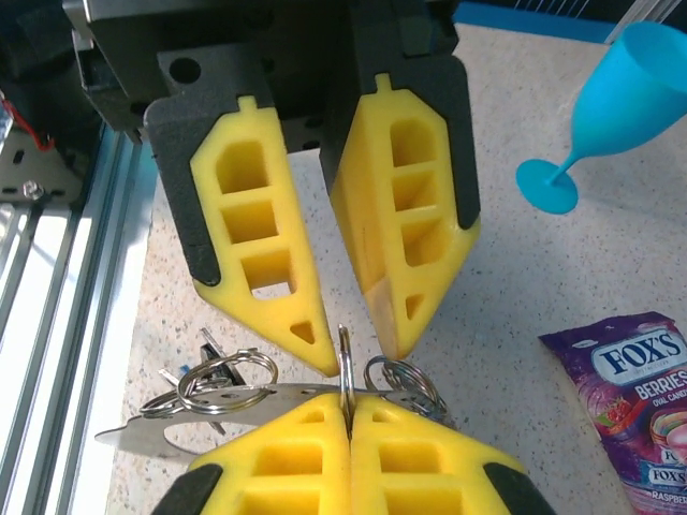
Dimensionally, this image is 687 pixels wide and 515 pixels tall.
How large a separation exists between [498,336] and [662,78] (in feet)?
0.842

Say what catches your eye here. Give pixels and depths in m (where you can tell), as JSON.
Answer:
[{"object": "blue goblet", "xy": [612, 108], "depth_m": 0.337}, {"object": "small steel split ring", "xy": [344, 353]}, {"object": "purple snack packet", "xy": [633, 397], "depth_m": 0.334}]

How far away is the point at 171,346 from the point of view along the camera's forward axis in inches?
12.32

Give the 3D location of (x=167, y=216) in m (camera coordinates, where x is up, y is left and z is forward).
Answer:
(0.040, 0.153, 0.362)

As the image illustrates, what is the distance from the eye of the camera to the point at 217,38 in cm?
9.2

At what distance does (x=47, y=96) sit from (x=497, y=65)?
514mm

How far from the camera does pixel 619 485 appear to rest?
1.077ft

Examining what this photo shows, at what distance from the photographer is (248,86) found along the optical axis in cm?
8.9

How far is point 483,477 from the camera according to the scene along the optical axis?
0.194 ft

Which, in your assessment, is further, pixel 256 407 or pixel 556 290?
pixel 556 290

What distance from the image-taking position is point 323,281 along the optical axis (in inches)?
14.26

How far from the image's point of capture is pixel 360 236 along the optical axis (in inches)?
4.51

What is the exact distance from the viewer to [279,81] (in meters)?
0.111

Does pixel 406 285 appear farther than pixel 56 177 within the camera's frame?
No

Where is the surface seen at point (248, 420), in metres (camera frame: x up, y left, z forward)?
(-0.046, 0.028, 0.122)

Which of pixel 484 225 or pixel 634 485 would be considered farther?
pixel 484 225

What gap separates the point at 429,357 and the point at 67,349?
27.6 cm

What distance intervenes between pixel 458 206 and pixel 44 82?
342 millimetres
